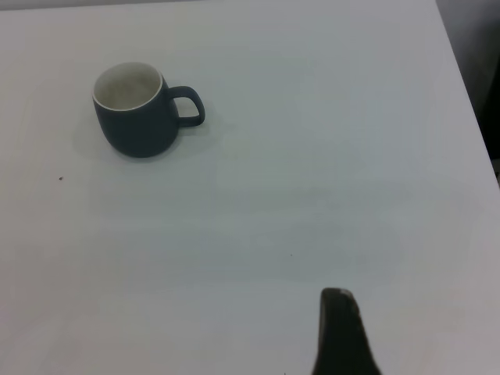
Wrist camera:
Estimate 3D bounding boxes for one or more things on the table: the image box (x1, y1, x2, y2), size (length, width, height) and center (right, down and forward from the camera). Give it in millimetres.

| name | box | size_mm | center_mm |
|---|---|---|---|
| dark gray mug | [93, 62, 205, 158] | [113, 80, 91] | [-119, -87, 568] |

